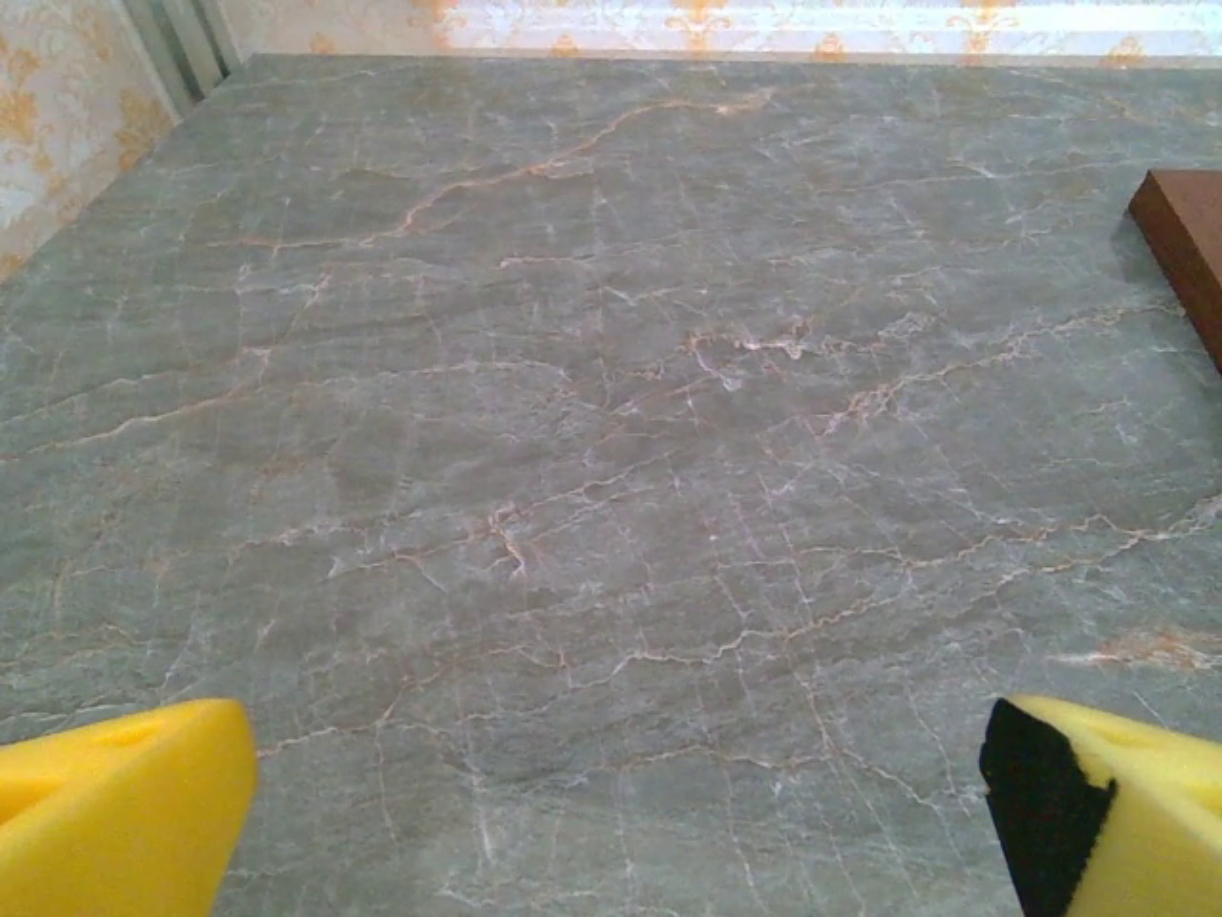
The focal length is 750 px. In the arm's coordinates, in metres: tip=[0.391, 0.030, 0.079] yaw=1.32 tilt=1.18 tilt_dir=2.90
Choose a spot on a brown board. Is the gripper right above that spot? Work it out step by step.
Brown board: at (1177, 205)
Where the gripper would land: (620, 874)
Gap right in the picture ≈ 0.191 m
Gap up in the picture ≈ 0.199 m
Picture right, in the arm's axes = (cos(yaw), sin(yaw)) = (cos(1.32), sin(1.32)) = (0.248, 0.969)
Picture up, in the arm's axes = (-sin(yaw), cos(yaw)) = (-0.969, 0.248)
Move = gap right × picture right + gap up × picture up = 0.191 × (0.248, 0.969) + 0.199 × (-0.969, 0.248) = (-0.145, 0.234) m
Target = tip + move = (0.391, 0.030) + (-0.145, 0.234) = (0.246, 0.264) m
Length of the move = √((-0.145)² + 0.234²) = 0.275 m
Lined up (within 0.02 m)? 0.275 ≥ 0.02, so no
